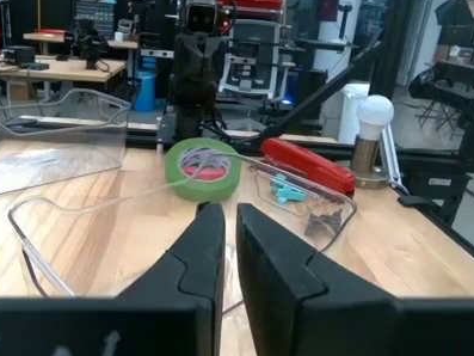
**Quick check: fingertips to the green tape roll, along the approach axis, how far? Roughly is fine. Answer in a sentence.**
The remaining forward travel before the fingers are even with the green tape roll is 40 centimetres.

